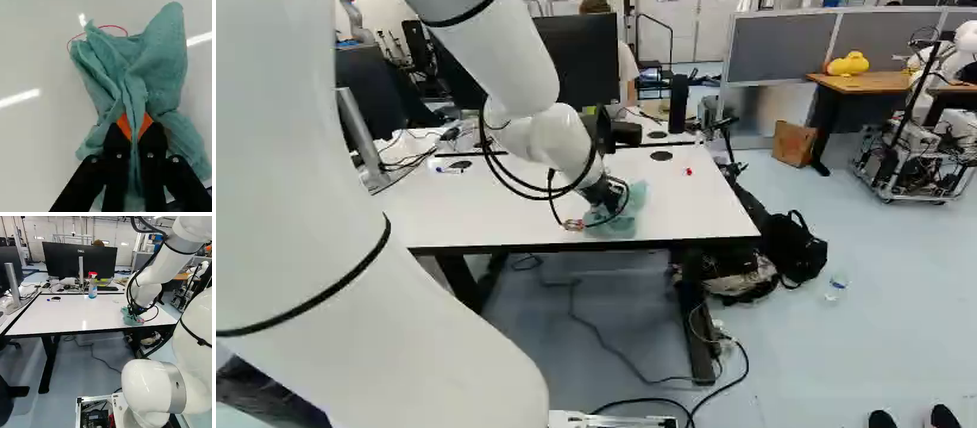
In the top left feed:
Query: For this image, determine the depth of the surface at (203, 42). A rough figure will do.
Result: 214 millimeters, roughly.
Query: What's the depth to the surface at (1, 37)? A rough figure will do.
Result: Close to 291 millimeters.
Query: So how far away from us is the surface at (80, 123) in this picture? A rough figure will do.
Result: I'd say 235 millimeters.
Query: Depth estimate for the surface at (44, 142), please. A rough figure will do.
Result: That's 242 millimeters.
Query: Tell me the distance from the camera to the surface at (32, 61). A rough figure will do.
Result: Looks like 270 millimeters.
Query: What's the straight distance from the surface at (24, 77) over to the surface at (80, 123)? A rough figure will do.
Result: Looks like 115 millimeters.
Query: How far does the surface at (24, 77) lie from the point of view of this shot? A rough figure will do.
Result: Roughly 268 millimeters.
